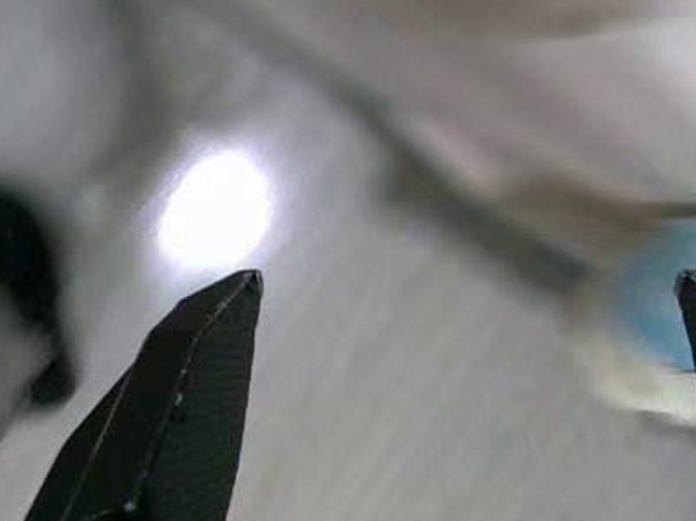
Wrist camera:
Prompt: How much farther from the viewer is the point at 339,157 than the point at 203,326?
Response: It's 552 mm deeper.

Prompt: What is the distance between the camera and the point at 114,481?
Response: Somewhere near 72 mm.

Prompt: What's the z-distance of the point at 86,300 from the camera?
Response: It's 630 mm away.

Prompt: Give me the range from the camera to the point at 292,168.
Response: I'd say 636 mm.

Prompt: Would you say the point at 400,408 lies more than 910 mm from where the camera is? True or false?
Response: False

